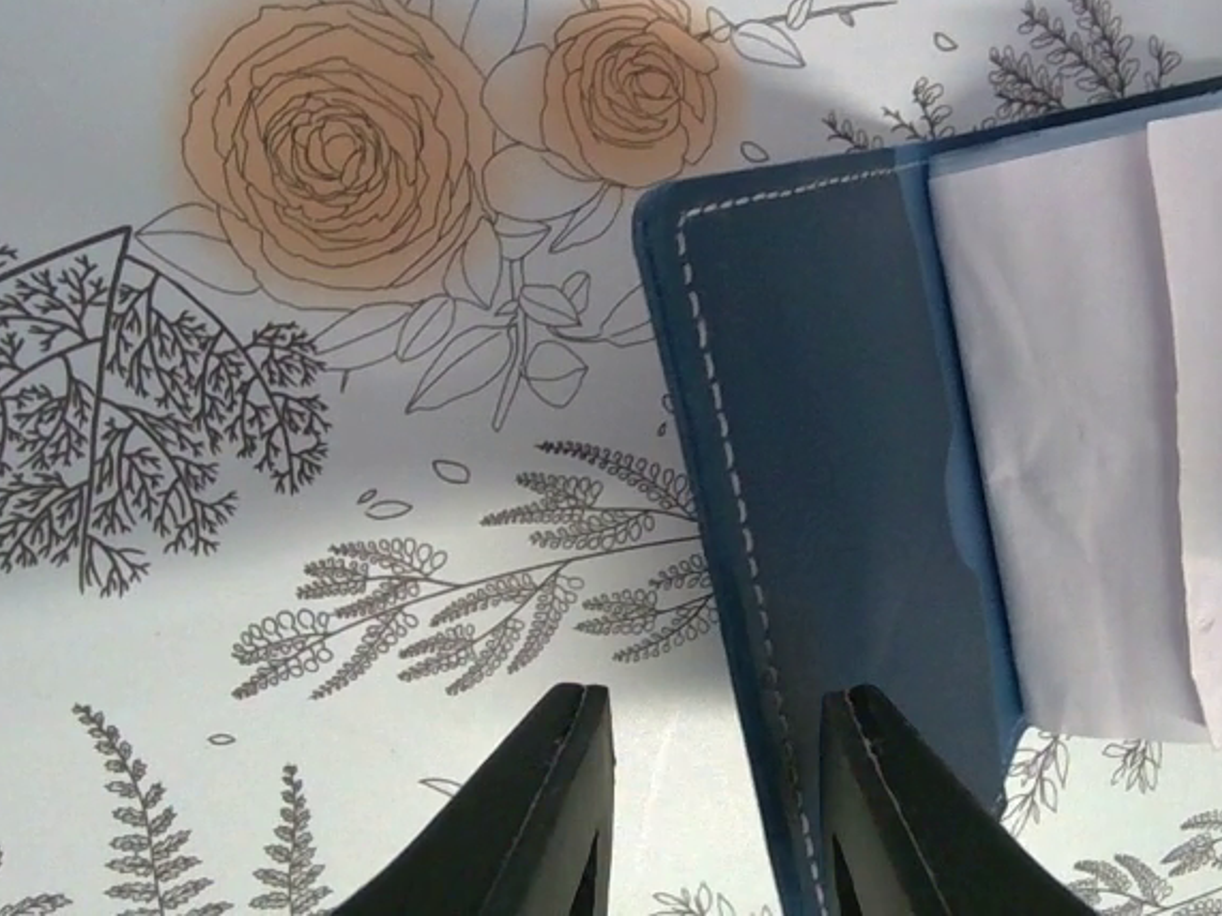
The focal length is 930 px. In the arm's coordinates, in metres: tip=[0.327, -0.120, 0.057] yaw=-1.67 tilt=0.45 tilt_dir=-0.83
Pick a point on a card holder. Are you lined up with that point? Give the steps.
Card holder: pixel (820, 491)
Where the gripper would land: (619, 591)
Gap right in the picture ≈ 0.018 m
Gap up in the picture ≈ 0.021 m
Picture right, in the arm's axes = (cos(yaw), sin(yaw)) = (cos(-1.67), sin(-1.67)) = (-0.099, -0.995)
Picture up, in the arm's axes = (-sin(yaw), cos(yaw)) = (0.995, -0.099)
Move = gap right · picture right + gap up · picture up = 0.018 · (-0.099, -0.995) + 0.021 · (0.995, -0.099) = (0.019, -0.020) m
New position = tip + move = (0.327, -0.120) + (0.019, -0.020) = (0.346, -0.140) m
Distance to move = √(0.019² + (-0.020)²) = 0.028 m
Lined up (within 0.02 m)? 0.028 ≥ 0.02, so no
